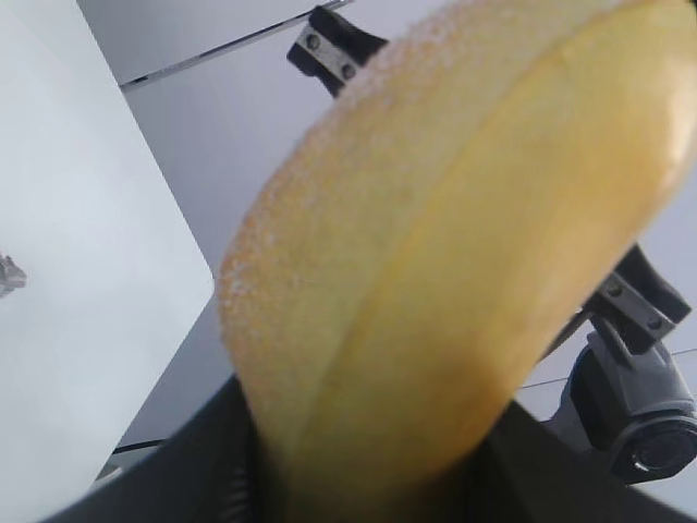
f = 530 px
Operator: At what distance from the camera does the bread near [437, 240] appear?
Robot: The depth is 6.3 cm.
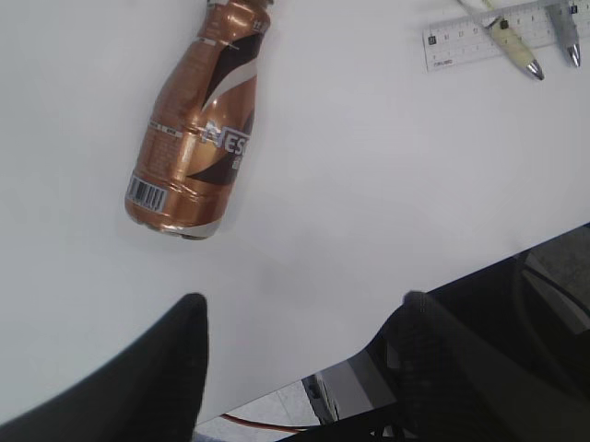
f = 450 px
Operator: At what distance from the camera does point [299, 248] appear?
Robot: The depth is 32.2 cm.
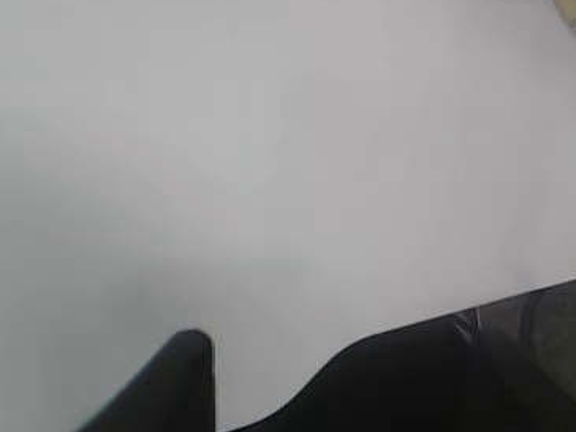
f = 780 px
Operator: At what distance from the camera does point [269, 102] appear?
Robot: The depth is 31.9 cm.
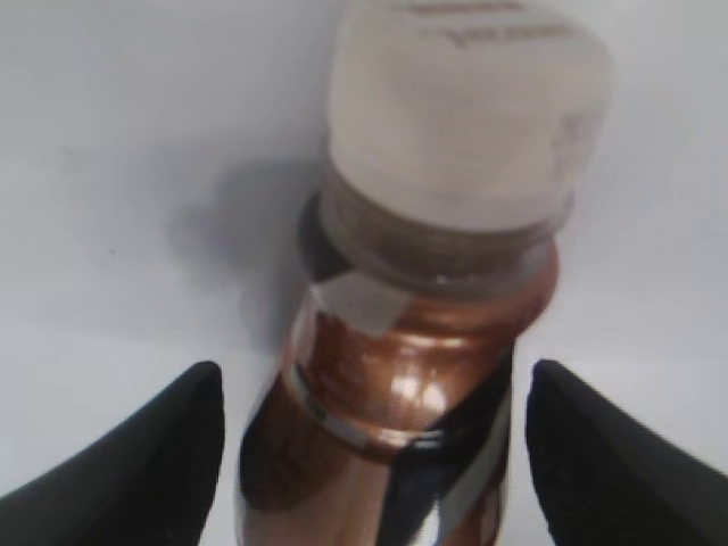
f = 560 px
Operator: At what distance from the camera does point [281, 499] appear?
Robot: The depth is 10.1 cm.
